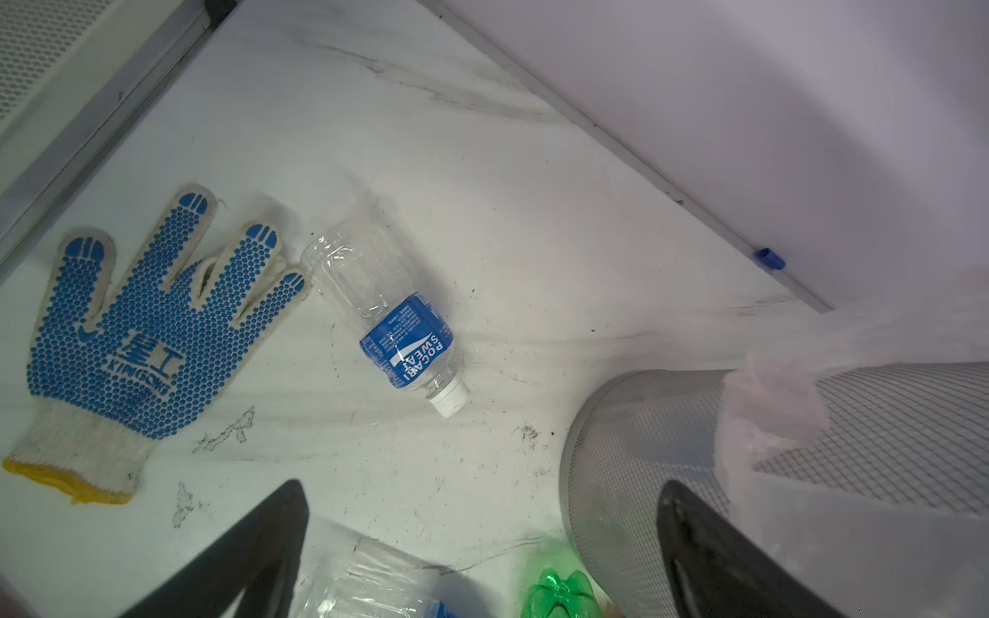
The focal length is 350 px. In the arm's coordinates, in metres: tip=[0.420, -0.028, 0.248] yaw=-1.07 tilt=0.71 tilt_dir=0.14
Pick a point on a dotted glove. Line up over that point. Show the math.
Dotted glove: pixel (134, 342)
Where the gripper would land: (406, 415)
Gap right in the picture ≈ -0.199 m
Gap up in the picture ≈ 0.055 m
Picture right, in the arm's axes = (cos(yaw), sin(yaw)) = (cos(-1.07), sin(-1.07)) = (0.480, -0.877)
Picture up, in the arm's axes = (-sin(yaw), cos(yaw)) = (0.877, 0.480)
Move = gap right × picture right + gap up × picture up = -0.199 × (0.480, -0.877) + 0.055 × (0.877, 0.480) = (-0.047, 0.201) m
Target = tip + move = (0.420, -0.028) + (-0.047, 0.201) = (0.373, 0.173) m
Distance to move = √((-0.047)² + 0.201²) = 0.206 m
Lined up before moving (within 0.02 m)? 0.206 ≥ 0.02, so no
